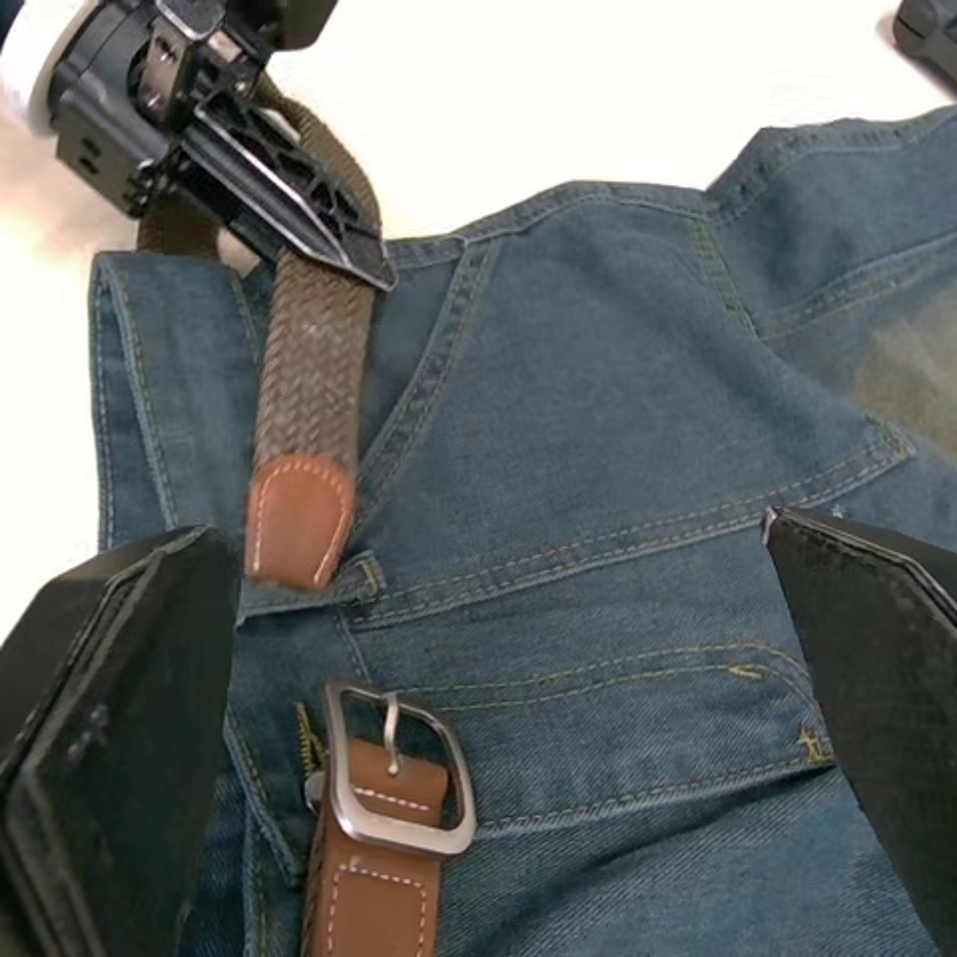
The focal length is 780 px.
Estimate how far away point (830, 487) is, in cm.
27.9
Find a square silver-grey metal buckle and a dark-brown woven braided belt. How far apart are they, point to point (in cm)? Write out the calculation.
Square silver-grey metal buckle: pixel (393, 768), depth ≈ 19.1 cm
Dark-brown woven braided belt: pixel (308, 367), depth ≈ 23.9 cm
Offset across the image ≈ 10.9 cm
Depth offset = 23.9 − 19.1 = 4.8 cm
Straight-line distance = √(offset across the image² + depth offset²) = √(10.9² + 4.8²) = 11.9 cm
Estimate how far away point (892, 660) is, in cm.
7.6
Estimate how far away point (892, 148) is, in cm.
36.1
